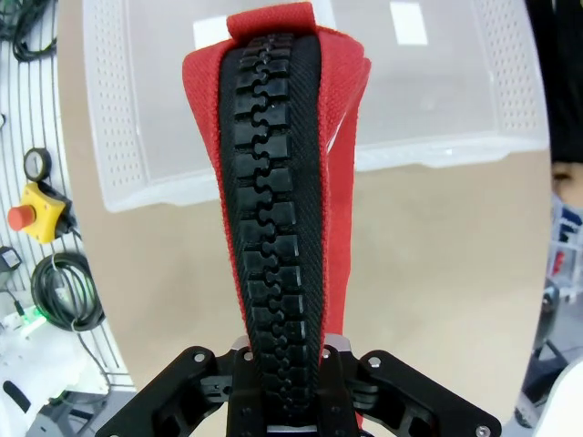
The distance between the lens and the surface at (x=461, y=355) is 39 cm.
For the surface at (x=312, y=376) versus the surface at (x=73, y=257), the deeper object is the surface at (x=73, y=257).
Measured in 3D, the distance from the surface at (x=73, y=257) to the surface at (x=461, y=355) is 62 cm.
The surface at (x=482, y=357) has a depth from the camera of 39 cm.
